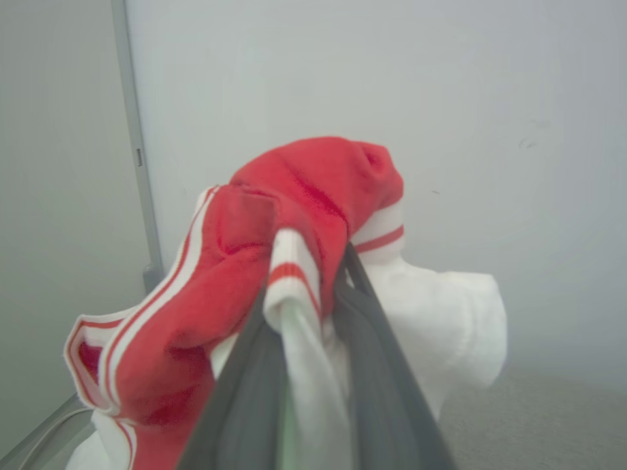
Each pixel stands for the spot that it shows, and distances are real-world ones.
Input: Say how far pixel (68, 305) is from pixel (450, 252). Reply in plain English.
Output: ~72.3 cm
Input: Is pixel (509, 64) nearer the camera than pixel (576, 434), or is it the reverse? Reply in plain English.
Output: Pixel (576, 434) sits closer.
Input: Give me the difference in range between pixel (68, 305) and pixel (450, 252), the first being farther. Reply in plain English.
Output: Close to 9.0 cm.
